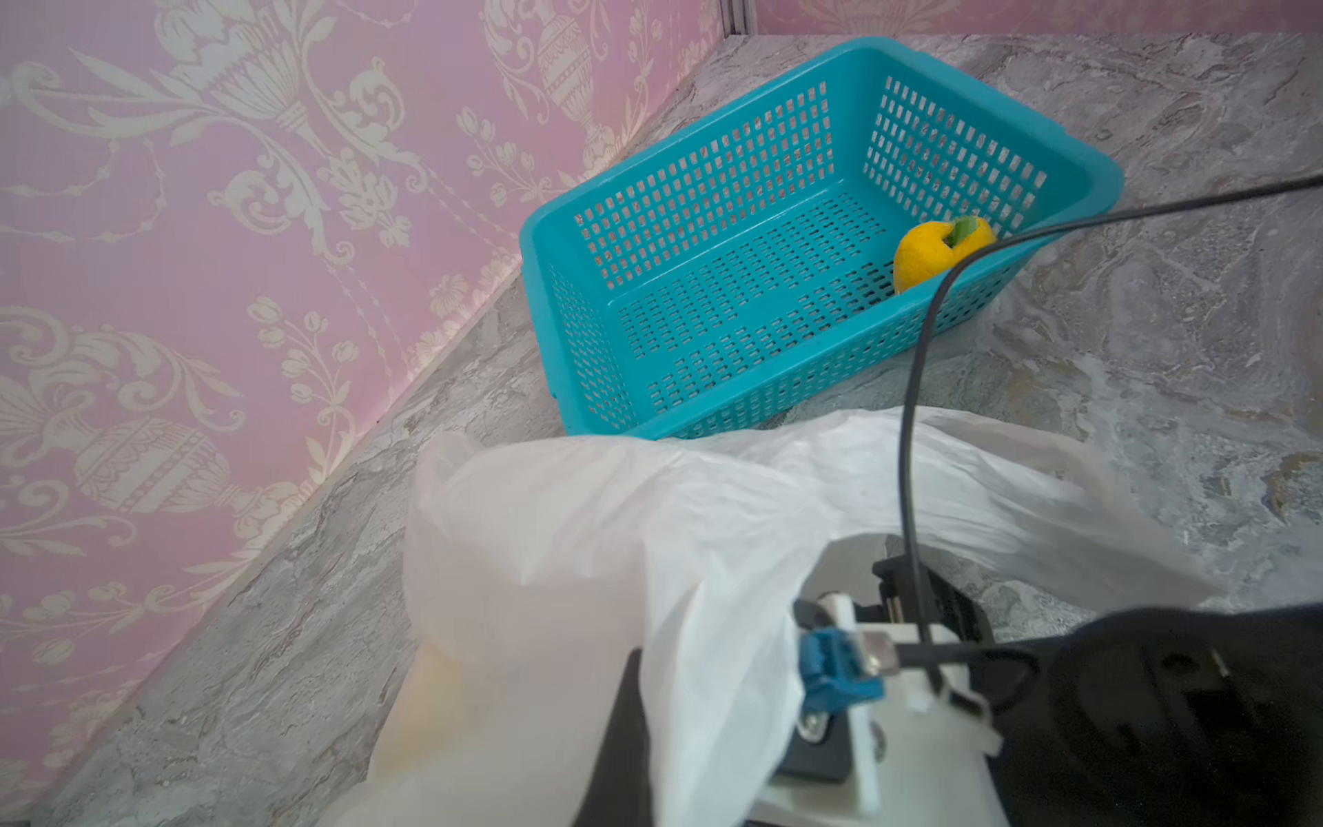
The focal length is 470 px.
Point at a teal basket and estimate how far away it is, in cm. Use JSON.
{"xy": [714, 297], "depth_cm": 44.5}
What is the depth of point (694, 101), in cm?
63.7
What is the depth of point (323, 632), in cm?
39.7
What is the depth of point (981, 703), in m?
0.127
